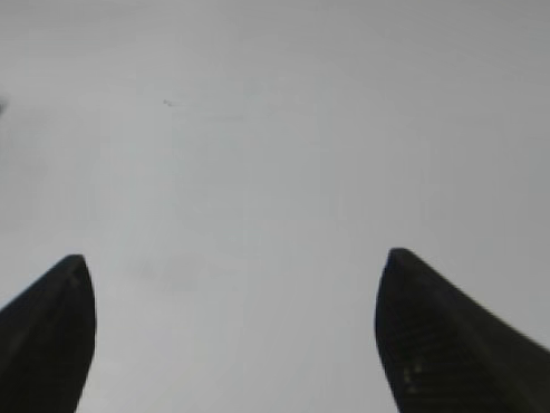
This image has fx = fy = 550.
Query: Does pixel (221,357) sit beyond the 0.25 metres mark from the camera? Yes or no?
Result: yes
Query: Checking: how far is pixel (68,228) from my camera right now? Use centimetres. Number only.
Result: 37.4
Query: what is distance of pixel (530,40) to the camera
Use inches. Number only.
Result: 20.4
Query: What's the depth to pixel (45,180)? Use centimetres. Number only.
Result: 39.7
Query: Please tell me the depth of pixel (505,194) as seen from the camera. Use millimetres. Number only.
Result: 409
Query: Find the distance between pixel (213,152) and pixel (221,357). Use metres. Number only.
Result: 0.162
